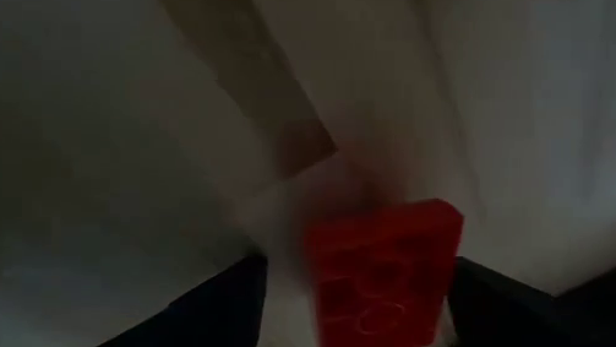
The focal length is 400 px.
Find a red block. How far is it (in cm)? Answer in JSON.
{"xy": [380, 253], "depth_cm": 8.3}
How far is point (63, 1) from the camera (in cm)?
5.7
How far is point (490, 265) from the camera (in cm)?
12.4
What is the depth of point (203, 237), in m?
0.09
